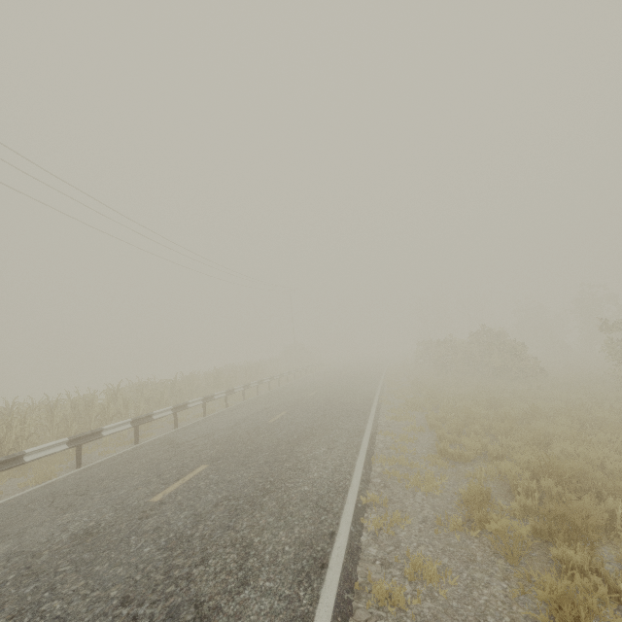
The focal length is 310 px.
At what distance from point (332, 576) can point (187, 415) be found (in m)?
13.1

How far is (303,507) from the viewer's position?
5414mm

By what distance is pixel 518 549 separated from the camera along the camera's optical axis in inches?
159

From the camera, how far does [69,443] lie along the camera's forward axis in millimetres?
8211

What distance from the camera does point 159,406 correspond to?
1418 centimetres

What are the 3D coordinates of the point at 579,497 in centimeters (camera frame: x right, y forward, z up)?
(444, 514, -308)

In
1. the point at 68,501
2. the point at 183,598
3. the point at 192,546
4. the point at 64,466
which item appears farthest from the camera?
the point at 64,466

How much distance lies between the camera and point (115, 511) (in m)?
5.54

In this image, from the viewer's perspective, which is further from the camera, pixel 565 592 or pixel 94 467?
pixel 94 467

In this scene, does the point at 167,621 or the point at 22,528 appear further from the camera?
the point at 22,528

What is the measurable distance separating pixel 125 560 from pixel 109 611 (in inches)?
35.0

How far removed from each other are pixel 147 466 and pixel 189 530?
3.73 meters

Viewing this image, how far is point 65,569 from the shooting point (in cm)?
409

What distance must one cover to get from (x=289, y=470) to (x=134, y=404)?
9144 millimetres

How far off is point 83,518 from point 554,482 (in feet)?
26.7

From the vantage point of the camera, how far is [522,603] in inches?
137

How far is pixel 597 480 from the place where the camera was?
5953mm

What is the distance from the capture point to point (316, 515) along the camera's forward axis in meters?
5.17

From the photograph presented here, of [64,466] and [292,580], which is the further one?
[64,466]

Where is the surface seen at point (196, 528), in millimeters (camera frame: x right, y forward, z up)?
(-1790, 4875, -3405)

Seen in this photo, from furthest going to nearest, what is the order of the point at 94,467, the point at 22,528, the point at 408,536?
the point at 94,467 → the point at 22,528 → the point at 408,536

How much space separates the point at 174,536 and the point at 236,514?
0.98 metres

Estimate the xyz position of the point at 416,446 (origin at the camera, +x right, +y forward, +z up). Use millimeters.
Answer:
(2969, 8758, -3818)
